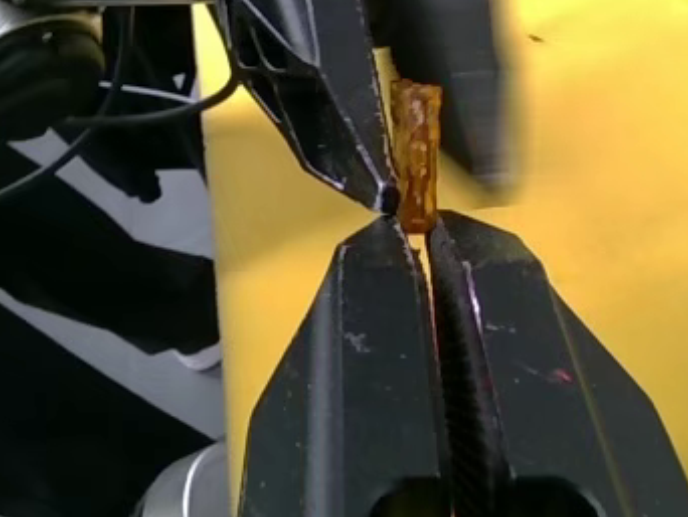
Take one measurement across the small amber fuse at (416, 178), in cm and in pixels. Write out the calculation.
Physical size ≈ 2.0 cm
Edges: (416, 83), (416, 234)
Size in the image = 234 - 83 = 151 px
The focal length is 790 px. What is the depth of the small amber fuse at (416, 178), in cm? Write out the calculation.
Distance = focal length · physical size / size in the image = 790 · 2.0 / 151 = 10.5 cm
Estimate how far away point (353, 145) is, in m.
0.098
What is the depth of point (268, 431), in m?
0.064
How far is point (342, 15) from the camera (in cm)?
11.1
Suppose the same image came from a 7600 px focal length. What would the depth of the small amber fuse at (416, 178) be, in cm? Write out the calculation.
Distance = focal length · physical size / size in the image = 7600 · 2.0 / 151 = 100.7 cm
